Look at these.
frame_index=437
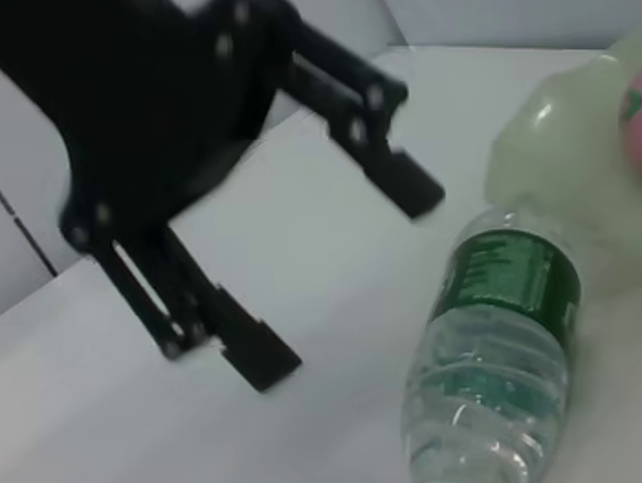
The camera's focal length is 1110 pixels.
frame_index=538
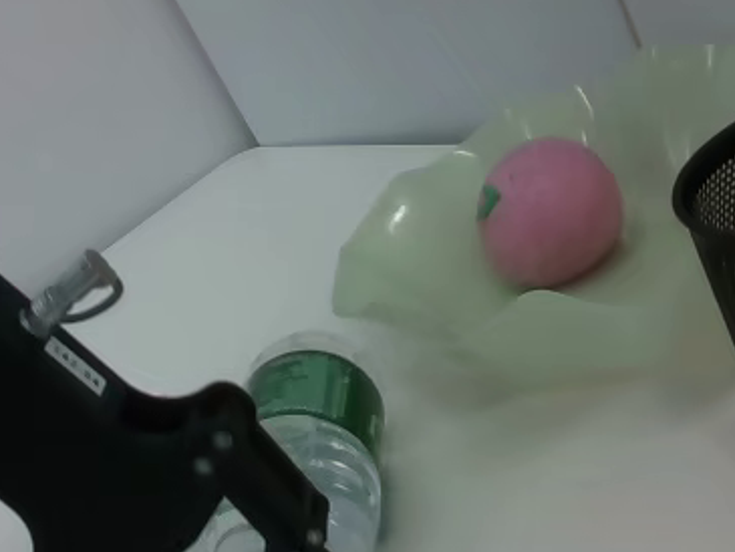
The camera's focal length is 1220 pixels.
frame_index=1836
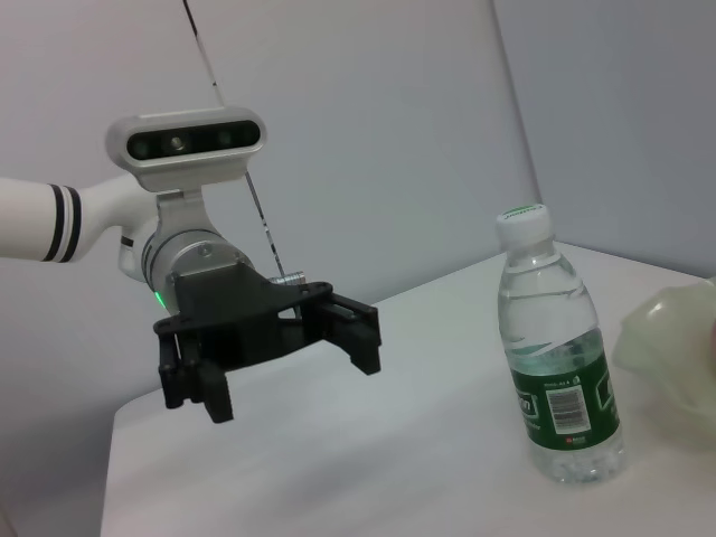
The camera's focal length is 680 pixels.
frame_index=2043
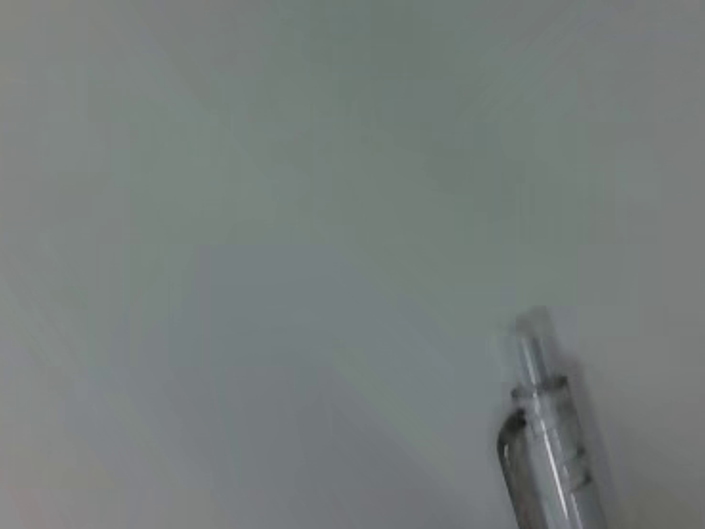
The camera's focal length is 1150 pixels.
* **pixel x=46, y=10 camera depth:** 0.216 meters.
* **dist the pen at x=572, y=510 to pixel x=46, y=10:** 0.134 meters.
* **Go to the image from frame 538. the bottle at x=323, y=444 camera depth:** 0.420 meters.
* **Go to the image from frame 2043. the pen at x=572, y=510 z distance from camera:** 0.213 meters.
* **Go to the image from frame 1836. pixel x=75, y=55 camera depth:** 0.757 meters.
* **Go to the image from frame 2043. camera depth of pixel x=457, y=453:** 0.219 meters.
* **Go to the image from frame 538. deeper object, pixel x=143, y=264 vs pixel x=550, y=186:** Pixel x=143, y=264.
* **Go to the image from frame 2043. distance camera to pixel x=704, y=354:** 0.224 meters.
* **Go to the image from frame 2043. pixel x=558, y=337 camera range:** 0.222 meters.
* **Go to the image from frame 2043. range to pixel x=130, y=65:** 0.217 meters.
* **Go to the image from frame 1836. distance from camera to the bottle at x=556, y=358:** 0.407 meters.
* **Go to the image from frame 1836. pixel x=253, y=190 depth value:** 0.846 meters.
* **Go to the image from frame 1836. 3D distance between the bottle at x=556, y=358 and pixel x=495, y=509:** 0.111 meters.
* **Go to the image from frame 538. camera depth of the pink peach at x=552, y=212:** 0.523 meters.
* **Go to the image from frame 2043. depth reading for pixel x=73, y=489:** 0.214 meters.
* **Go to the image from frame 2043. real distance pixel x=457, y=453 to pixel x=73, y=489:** 0.071 meters.
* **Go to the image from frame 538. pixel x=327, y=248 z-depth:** 0.726 meters.
